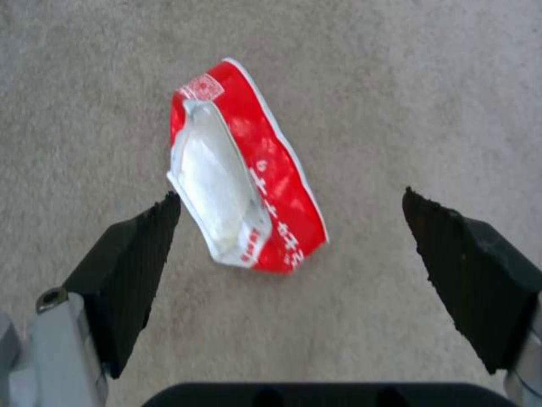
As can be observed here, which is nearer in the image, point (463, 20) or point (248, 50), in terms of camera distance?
point (248, 50)

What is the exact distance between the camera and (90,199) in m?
0.19

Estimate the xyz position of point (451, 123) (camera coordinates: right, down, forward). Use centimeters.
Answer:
(19.9, -6.6, 30.7)

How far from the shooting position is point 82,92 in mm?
200

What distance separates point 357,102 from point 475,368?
0.734 ft

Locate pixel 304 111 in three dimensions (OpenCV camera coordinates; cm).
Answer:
(2.8, -6.2, 25.2)

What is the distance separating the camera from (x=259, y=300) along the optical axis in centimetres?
21.3

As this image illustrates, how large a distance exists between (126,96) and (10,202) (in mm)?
90

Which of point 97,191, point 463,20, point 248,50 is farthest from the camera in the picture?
point 463,20

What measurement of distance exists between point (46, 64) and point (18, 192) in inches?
2.82

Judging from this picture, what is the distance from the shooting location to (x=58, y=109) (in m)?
0.19

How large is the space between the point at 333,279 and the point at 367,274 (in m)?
0.03

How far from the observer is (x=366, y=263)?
0.24 metres

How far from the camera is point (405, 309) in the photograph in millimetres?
250

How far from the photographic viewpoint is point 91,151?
7.69 inches

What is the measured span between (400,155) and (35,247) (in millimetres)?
306

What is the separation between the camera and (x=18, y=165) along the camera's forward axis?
181 millimetres

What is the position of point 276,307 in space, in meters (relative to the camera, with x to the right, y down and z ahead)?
(0.002, 0.062, 0.216)

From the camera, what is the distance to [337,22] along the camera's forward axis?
28.2cm

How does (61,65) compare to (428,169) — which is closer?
(61,65)

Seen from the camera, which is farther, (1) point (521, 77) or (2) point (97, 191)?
(1) point (521, 77)

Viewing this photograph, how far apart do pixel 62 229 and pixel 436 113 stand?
354 millimetres

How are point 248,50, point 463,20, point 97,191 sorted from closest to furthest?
point 97,191 → point 248,50 → point 463,20
